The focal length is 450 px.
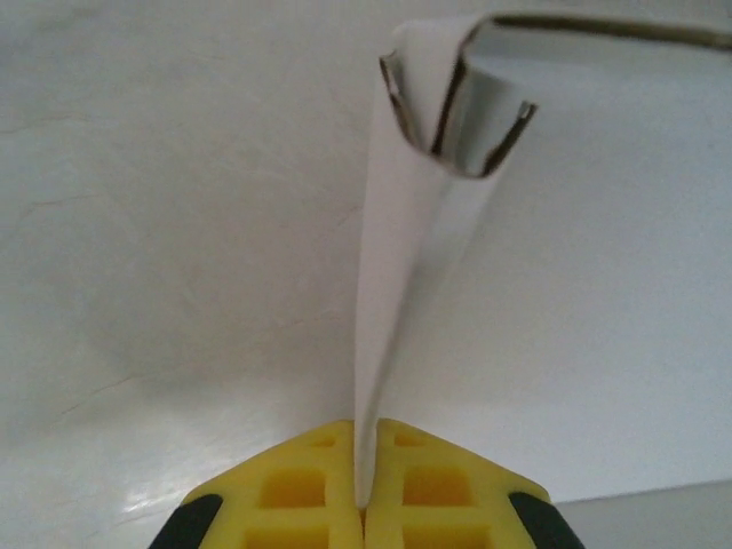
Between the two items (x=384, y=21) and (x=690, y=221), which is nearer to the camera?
(x=384, y=21)

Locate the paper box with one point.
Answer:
(389, 287)

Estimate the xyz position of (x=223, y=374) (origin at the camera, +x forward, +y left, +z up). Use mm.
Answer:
(109, 33, -24)

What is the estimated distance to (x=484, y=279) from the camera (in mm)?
130

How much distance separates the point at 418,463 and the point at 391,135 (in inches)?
3.04

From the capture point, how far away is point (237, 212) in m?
0.105

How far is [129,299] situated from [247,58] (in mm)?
60

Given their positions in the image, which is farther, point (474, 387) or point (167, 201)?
point (474, 387)

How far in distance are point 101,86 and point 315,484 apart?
0.290 feet

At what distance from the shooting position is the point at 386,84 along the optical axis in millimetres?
114

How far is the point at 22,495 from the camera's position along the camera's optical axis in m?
0.098

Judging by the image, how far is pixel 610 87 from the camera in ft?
0.436

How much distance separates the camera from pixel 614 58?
135mm

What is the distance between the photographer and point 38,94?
88 millimetres

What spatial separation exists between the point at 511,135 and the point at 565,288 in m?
0.050

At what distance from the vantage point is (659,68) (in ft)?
0.461

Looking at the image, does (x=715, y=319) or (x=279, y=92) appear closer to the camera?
(x=279, y=92)

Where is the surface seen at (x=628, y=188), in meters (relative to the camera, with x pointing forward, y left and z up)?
(0.136, -0.082, 0.027)
